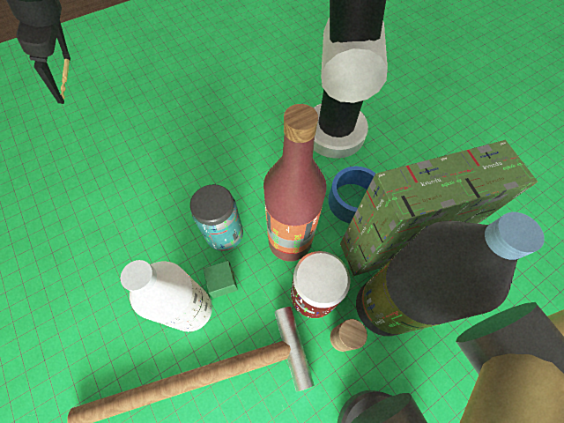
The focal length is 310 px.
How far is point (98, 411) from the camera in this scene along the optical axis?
1.330 feet

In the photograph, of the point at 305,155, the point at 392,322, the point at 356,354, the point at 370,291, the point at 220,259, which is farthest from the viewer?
the point at 220,259

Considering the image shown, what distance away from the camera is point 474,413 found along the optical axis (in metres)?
0.210

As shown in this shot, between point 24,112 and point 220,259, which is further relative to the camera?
point 24,112

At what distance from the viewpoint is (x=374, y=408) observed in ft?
1.183

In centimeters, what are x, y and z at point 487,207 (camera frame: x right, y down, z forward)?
(24.6, -0.5, 37.0)

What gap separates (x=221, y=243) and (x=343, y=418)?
0.958ft

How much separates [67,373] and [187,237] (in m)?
0.255

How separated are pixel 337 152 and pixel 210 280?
0.331 metres

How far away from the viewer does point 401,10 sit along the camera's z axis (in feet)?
2.734

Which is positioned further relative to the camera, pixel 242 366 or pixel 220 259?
pixel 220 259

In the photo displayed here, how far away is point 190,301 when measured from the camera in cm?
37.4

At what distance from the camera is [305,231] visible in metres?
0.413

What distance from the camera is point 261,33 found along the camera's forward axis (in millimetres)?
785

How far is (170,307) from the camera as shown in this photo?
1.115ft

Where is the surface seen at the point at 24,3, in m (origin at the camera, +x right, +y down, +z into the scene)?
(-0.350, -0.282, 0.420)

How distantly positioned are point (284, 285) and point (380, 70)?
0.354 m

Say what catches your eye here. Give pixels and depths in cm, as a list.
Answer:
- hammer (207, 374): 42.5 cm
- can (319, 284): 39.6 cm
- cylinder (348, 336): 39.6 cm
- bottle (448, 274): 25.4 cm
